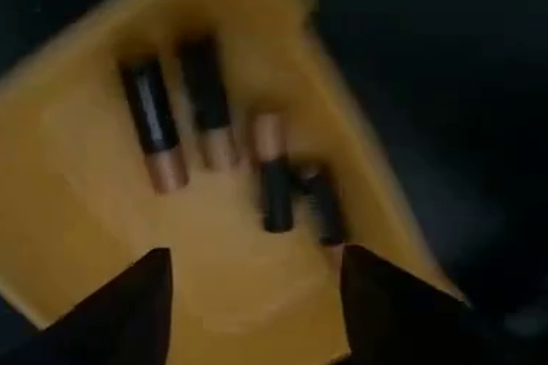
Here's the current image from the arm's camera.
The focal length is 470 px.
Along where the gripper points, the separation between its tips and the dark copper-ended battery located at (x=142, y=78) is 0.059 m.
The yellow tray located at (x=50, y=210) lies ahead of the gripper tips, along the gripper axis, by 0.057 m.
To line the gripper up with the yellow tray, it needs to move 0.067 m to the left.
The lateral offset of the dark copper-ended battery located at (x=142, y=78) from the gripper fingertips is 0.032 m to the left.
